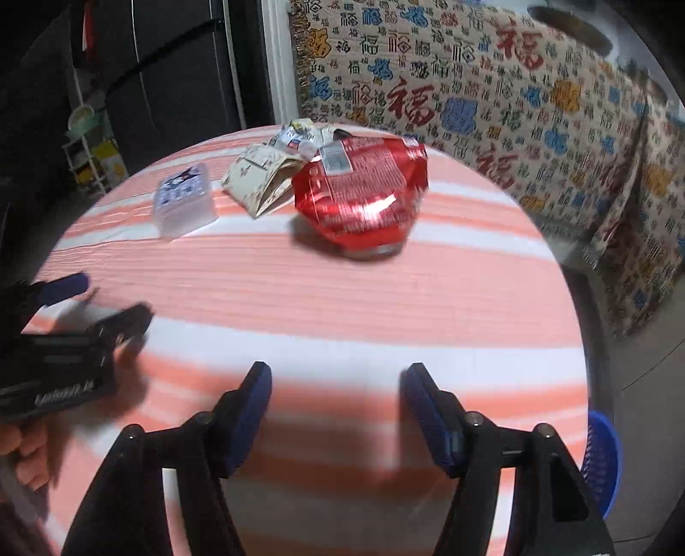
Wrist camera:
depth check: the surface at [178, 258] beyond the surface at [302, 365]? Write 1 for yes and 0 for no.
1

depth check: the surface at [333, 181] beyond the surface at [186, 453]? Write 1 for yes and 0 for no.
1

depth check: the surface at [396, 122] beyond the surface at [395, 309]? Write 1 for yes and 0 for no.
1

How far away from the viewer does the surface at [508, 406] sit? No need to be exact.
Around 108 millimetres.

Checking: how far is the surface at [396, 122] from the surface at [302, 365]? No need to be exact.
Around 655 millimetres.

Compute the norm of the vector from the surface at [186, 453] to the surface at [508, 406]. No need to be exact.
Around 144 millimetres.

What is the true 3D distance from the surface at [178, 258] to the surface at [395, 309]? No need to be exact.
Around 170 millimetres.

